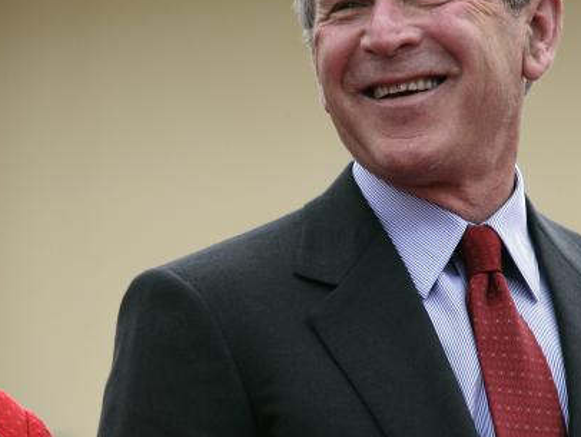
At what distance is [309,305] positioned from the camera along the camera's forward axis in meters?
7.24

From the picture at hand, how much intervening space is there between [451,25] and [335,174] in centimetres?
849

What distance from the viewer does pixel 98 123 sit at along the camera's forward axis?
54.5 feet

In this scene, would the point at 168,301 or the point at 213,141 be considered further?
the point at 213,141

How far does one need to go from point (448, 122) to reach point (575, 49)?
27.9ft

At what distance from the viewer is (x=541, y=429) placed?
718 centimetres

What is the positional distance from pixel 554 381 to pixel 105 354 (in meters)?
9.19

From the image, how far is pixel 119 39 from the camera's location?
16.6m

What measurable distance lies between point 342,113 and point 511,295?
38 centimetres

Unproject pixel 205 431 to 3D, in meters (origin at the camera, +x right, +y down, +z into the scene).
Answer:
(-0.12, 0.31, 6.97)

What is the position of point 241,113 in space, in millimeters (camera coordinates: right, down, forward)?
(-164, -348, 16207)

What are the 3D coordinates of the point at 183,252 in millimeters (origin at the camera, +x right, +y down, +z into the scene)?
(-360, 116, 16433)

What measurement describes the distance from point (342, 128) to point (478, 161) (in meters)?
0.22

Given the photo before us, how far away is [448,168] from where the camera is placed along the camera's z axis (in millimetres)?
7384

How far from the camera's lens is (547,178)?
1568 centimetres

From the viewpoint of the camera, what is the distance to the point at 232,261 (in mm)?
7285

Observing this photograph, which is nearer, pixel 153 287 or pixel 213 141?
pixel 153 287

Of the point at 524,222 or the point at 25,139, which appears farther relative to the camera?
the point at 25,139

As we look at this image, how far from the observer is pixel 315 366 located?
710cm

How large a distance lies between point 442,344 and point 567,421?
0.22m

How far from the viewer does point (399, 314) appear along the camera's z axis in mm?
7232
